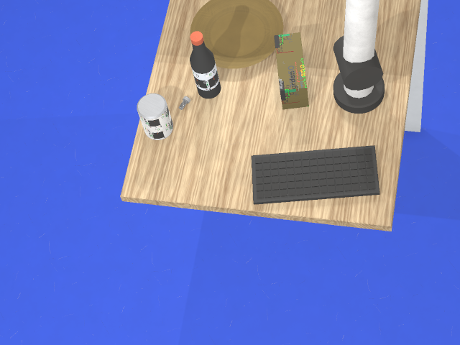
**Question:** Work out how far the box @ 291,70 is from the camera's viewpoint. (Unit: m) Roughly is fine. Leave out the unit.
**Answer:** 2.8

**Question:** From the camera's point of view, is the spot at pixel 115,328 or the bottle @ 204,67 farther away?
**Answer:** spot at pixel 115,328

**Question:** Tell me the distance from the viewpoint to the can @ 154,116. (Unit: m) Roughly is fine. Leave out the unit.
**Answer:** 2.8

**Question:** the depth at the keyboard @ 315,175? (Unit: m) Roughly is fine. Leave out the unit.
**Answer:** 2.7

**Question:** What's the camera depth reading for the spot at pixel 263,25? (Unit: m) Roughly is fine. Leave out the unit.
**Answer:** 3.0

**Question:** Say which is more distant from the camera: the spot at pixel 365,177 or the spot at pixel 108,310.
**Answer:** spot at pixel 108,310

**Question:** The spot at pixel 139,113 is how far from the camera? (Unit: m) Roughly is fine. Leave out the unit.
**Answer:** 2.8

